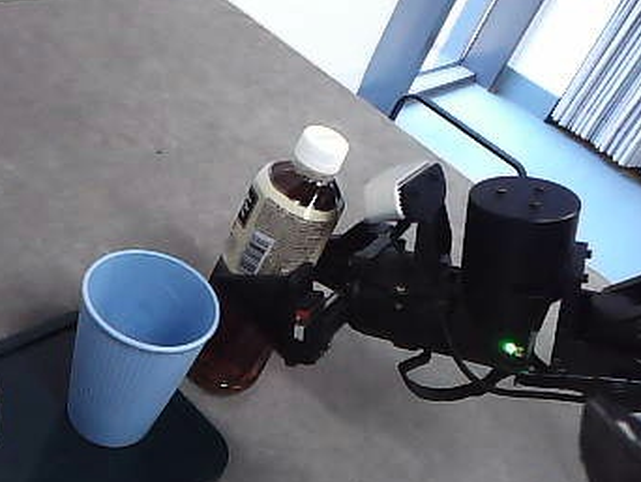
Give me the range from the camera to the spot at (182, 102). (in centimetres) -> ~93.6 cm
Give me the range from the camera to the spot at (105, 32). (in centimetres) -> ~98.3 cm
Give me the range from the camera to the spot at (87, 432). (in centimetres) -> ~54.2 cm
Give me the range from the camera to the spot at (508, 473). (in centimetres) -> ~69.7 cm
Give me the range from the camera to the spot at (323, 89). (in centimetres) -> ~111.6 cm
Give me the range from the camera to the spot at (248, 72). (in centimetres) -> ~105.7 cm
